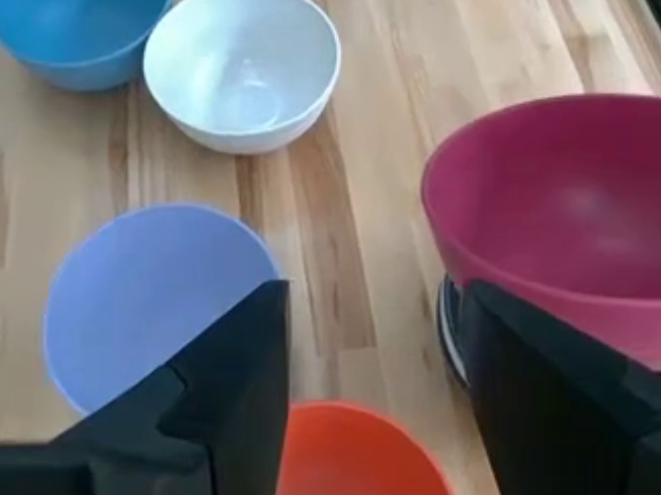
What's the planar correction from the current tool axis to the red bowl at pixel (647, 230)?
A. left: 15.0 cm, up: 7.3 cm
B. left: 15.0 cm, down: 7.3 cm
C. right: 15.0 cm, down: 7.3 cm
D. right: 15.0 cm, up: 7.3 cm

C. right: 15.0 cm, down: 7.3 cm

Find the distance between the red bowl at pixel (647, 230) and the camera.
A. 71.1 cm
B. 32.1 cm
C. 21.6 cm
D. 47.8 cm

B. 32.1 cm

